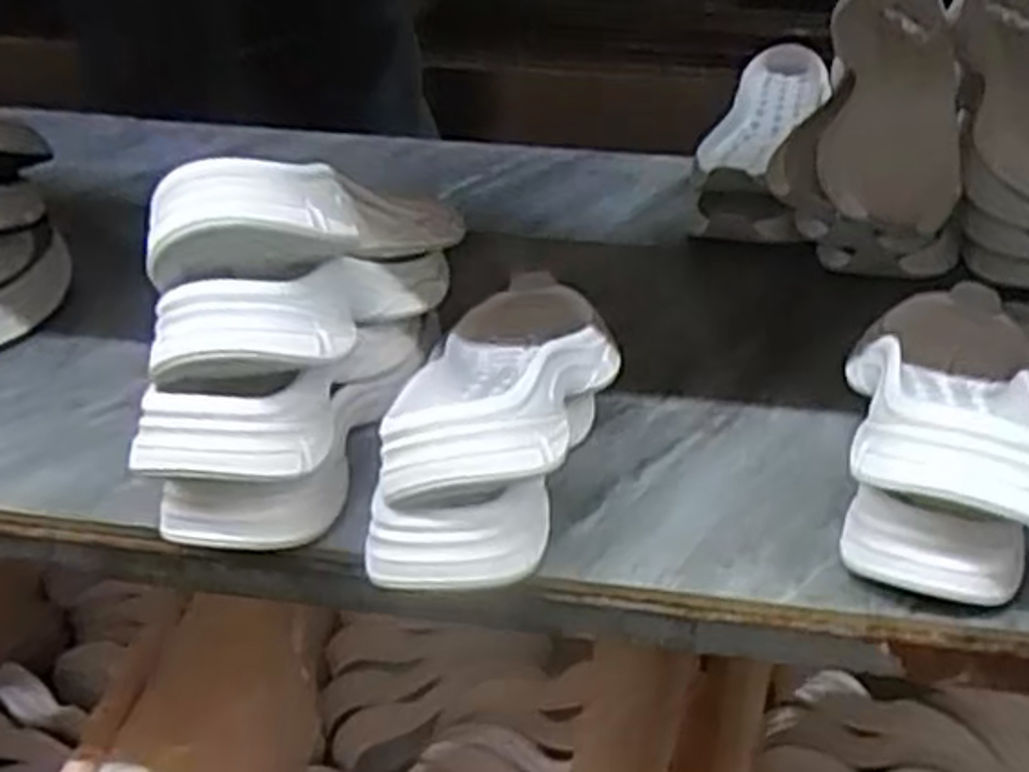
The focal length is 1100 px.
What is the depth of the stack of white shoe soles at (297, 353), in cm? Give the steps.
Edges: (293, 163), (293, 549)
Physical size ≈ 21.4 cm
Size in pixels = 549 - 163 = 386 px
Depth = focal length × physical size / size in pixels = 1100 × 21.4 / 386 = 61.0 cm
